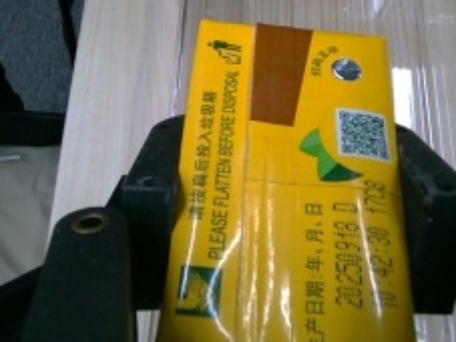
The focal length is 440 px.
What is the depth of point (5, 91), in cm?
51.1
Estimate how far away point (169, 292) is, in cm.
7.1
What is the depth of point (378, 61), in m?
0.09
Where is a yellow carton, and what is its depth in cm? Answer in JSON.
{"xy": [290, 280], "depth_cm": 7.2}
